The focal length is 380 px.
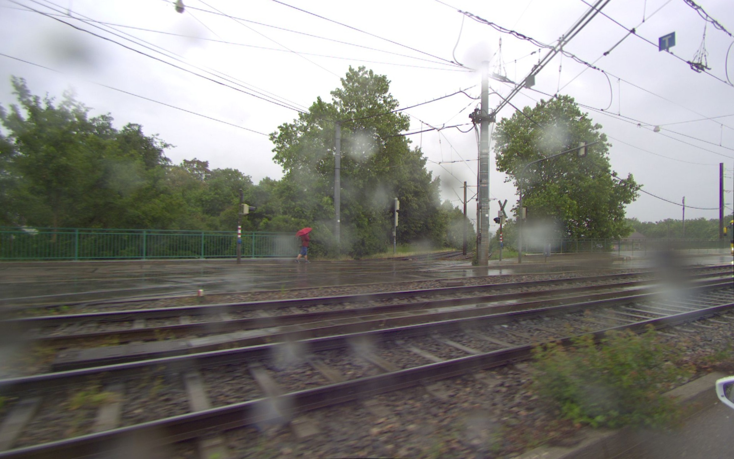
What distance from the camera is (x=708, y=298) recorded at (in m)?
9.28

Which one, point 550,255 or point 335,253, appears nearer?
point 335,253

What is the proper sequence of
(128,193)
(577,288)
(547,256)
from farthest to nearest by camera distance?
(547,256), (128,193), (577,288)

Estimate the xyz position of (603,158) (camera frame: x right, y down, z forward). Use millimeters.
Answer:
(21824, -6640, 35179)

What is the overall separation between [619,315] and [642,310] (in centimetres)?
99

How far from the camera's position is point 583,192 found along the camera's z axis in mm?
34431

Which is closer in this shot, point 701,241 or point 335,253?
point 335,253

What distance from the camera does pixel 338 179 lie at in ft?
84.5

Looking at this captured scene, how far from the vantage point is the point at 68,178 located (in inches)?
609

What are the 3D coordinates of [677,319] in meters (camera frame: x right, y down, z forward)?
(5.48, 1.50, 6.70)

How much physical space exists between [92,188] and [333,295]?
14.9m

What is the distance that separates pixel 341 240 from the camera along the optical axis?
24.4 metres

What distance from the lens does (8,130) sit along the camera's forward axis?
572 inches

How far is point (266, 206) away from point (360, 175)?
7600mm

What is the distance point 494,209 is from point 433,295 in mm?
18302

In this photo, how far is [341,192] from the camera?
25.0m

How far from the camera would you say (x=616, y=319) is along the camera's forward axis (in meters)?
6.93

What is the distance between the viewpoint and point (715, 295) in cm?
973

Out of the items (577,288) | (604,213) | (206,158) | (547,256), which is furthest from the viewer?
(206,158)

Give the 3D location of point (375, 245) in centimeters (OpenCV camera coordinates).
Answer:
(45, 100, 2956)

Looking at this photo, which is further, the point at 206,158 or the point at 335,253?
the point at 206,158

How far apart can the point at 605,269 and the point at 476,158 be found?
8.02 meters

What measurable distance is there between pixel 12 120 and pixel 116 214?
5.01 meters
